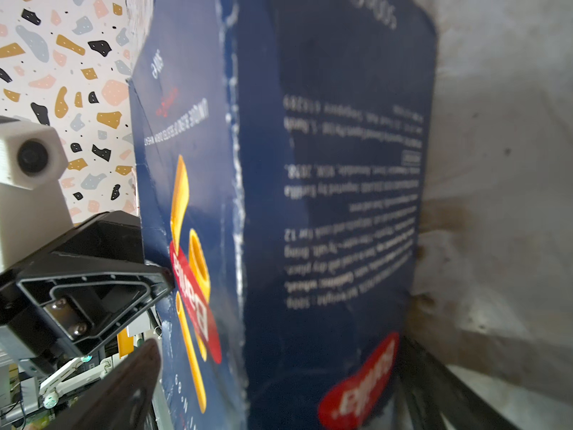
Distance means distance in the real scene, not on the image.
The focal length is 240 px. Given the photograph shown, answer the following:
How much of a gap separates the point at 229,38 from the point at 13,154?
0.159m

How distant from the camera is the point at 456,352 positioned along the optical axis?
0.274 feet

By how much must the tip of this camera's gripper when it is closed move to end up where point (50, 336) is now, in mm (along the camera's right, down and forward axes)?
(-152, 24, 58)

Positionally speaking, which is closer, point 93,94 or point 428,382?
point 428,382

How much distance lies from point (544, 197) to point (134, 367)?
0.421 feet

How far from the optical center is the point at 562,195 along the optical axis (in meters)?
0.062

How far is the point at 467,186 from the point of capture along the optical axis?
7.7 centimetres

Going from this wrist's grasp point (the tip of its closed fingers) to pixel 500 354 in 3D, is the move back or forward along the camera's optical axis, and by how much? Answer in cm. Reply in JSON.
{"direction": "back", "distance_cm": 2.1}

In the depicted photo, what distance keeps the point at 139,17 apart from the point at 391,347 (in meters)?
0.592

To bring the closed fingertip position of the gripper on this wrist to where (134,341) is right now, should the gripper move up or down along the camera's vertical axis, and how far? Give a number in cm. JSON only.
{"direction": "down", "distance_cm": 38.1}

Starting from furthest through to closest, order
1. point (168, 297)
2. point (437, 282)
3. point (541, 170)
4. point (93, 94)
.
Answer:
point (93, 94), point (168, 297), point (437, 282), point (541, 170)

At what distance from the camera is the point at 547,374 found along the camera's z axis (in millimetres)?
67

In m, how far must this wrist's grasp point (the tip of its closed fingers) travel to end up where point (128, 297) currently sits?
0.119

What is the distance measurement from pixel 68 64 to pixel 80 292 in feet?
2.141

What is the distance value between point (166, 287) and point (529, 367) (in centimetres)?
16.2

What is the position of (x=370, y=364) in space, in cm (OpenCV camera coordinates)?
(2.5, 4.1, 7.2)

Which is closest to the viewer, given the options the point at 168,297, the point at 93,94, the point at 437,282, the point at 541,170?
the point at 541,170

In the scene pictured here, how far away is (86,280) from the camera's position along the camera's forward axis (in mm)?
143

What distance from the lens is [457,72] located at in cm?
7.6

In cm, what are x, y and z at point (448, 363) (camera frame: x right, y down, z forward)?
(5.6, 4.8, 8.6)

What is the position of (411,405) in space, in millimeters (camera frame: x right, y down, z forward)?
(45, 64, 89)

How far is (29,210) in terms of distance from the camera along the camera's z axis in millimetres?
153

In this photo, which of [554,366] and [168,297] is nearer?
[554,366]

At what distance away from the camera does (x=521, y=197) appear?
2.68 inches

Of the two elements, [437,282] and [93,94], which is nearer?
[437,282]

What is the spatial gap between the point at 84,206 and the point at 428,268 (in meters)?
0.795

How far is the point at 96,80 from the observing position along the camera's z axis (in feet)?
1.879
